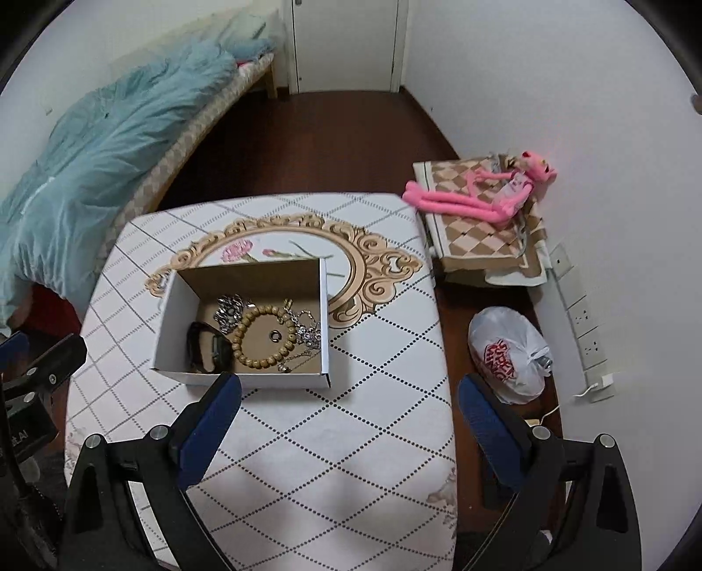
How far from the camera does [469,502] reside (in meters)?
0.533

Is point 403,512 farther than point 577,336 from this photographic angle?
No

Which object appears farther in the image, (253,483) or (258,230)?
(258,230)

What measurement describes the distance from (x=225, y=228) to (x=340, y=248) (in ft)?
0.626

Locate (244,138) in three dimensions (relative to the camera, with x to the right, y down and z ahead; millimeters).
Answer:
(-646, -988, 1368)

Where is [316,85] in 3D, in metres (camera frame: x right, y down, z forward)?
(-0.272, -1.788, 1.740)

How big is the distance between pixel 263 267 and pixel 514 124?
957 mm

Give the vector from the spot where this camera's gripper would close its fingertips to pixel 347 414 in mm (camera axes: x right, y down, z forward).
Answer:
(-2, 83, 135)

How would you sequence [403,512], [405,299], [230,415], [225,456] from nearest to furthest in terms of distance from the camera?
[230,415]
[403,512]
[225,456]
[405,299]

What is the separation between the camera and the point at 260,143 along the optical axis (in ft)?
4.345

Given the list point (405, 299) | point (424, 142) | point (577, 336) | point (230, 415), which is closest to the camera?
point (230, 415)

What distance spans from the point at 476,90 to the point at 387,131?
2.248 feet

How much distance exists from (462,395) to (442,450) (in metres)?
0.189

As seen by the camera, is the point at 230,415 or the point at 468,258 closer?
the point at 230,415

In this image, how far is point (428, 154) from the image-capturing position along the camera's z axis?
4.239 feet

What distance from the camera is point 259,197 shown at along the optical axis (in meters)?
0.422

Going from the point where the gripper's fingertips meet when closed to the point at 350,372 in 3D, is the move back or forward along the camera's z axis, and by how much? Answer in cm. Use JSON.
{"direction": "forward", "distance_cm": 15.8}

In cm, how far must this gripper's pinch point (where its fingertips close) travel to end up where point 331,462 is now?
17.0

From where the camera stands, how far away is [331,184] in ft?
3.682

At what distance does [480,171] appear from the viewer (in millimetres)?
746

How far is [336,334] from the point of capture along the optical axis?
30.9 centimetres

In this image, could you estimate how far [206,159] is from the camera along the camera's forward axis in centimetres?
126.0

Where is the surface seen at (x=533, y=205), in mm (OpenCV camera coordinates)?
(561, -284, 650)

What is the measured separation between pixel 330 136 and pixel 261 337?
1434mm

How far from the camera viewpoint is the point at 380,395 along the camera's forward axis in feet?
0.900

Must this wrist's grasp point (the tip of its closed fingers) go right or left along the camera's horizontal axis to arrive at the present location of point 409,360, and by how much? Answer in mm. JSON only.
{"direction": "right", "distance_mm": 66}

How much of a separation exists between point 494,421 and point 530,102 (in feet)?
3.172
